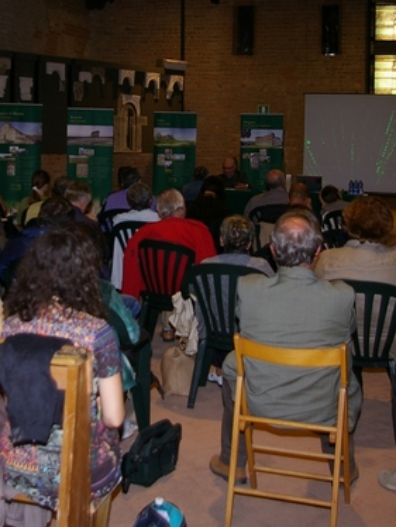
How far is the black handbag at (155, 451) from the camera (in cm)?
328.1
